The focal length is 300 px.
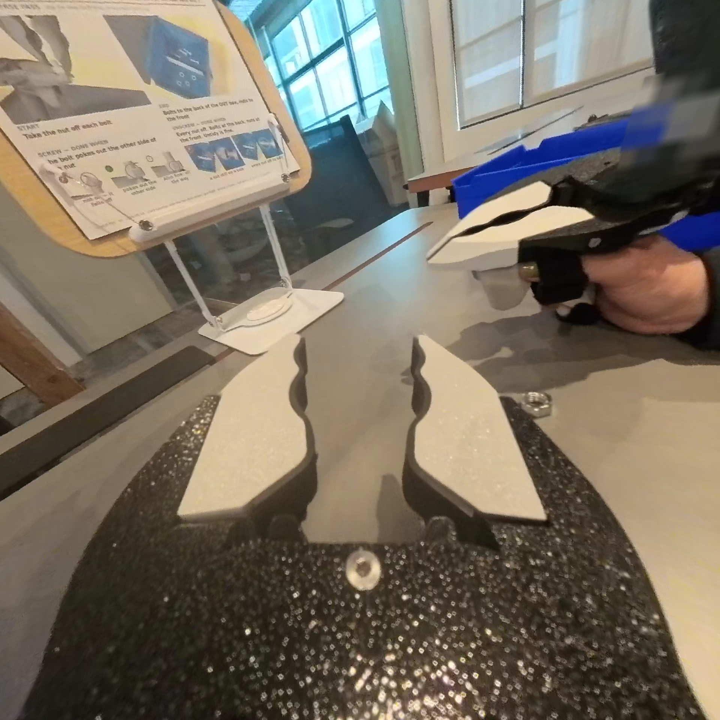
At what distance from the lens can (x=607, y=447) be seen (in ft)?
0.543

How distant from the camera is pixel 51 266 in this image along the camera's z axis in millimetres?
2682

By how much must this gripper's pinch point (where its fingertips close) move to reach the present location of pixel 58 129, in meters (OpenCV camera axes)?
(-0.294, -0.216, 0.150)

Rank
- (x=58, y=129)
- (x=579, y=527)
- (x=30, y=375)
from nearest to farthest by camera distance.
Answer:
(x=579, y=527) < (x=58, y=129) < (x=30, y=375)

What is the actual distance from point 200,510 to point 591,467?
0.607 ft

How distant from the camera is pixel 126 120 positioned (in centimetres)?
32.5

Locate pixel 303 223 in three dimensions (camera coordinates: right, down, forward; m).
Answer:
(-0.217, -0.524, 1.161)

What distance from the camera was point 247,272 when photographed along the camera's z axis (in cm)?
342.9

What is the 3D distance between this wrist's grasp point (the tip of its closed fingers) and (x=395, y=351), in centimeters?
15.9

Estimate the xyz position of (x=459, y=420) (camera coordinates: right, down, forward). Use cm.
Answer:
(2.8, 1.7, 8.4)

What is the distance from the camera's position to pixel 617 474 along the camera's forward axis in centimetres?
15.4

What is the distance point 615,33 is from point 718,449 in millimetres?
4201

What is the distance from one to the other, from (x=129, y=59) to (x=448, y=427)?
0.504 m

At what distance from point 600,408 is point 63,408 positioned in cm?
59.4

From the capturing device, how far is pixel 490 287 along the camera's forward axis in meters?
0.208

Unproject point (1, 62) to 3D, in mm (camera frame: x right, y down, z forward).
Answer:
(-324, -269, 273)

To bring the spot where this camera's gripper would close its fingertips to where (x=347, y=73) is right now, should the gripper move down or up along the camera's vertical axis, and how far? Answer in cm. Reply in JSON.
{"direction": "up", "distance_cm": 377.1}

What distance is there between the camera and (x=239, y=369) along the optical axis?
359 mm

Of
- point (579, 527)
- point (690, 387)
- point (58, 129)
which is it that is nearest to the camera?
point (579, 527)

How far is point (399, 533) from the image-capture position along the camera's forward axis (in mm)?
159

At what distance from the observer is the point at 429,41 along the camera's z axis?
10.831 ft

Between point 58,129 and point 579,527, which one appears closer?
point 579,527

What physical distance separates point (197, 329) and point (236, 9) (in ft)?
17.699

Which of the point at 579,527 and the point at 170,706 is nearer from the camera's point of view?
the point at 170,706

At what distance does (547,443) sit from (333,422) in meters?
0.181

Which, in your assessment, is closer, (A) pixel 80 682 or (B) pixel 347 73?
(A) pixel 80 682

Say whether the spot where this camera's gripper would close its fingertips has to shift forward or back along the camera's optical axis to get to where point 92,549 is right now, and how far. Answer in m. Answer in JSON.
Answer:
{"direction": "back", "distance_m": 0.089}
